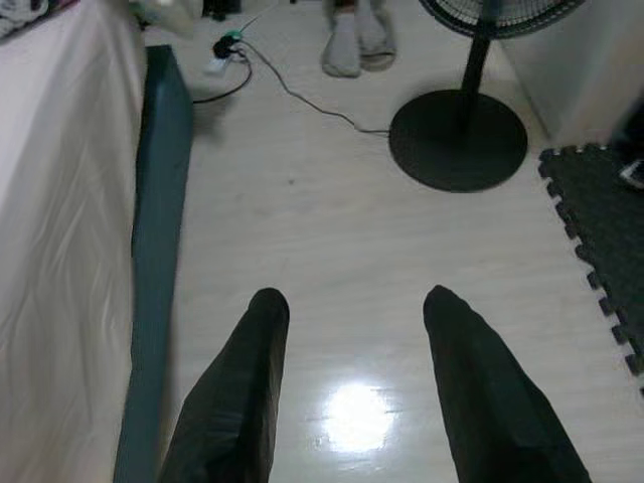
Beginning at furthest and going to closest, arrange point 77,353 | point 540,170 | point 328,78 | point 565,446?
1. point 328,78
2. point 540,170
3. point 77,353
4. point 565,446

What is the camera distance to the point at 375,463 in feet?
2.246

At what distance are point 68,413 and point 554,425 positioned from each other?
0.559m

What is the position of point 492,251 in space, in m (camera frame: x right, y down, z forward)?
(0.351, 0.021, 0.864)

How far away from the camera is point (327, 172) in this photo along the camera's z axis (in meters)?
0.992

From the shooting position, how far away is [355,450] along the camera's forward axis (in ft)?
2.286

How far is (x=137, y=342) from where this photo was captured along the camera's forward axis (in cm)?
69.1

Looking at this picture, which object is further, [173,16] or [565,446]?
[173,16]

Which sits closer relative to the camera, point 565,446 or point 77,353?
point 565,446

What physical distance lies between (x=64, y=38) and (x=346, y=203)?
0.592 metres

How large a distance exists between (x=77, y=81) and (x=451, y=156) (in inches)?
29.77

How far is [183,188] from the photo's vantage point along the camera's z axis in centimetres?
97.9

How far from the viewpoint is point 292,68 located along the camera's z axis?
1.199m

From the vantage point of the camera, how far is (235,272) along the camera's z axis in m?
0.883

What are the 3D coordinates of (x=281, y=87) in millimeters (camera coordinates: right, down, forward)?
(-128, -441, 1169)

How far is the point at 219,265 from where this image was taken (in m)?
0.895

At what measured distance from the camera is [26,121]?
0.513 metres

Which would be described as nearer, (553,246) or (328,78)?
(553,246)

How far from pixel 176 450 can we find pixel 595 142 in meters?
1.160

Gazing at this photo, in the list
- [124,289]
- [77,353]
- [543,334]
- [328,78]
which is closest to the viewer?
[77,353]

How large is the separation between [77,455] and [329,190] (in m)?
0.681

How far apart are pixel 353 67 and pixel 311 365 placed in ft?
2.702

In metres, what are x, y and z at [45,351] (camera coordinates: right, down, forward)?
(-0.313, 0.123, 0.455)
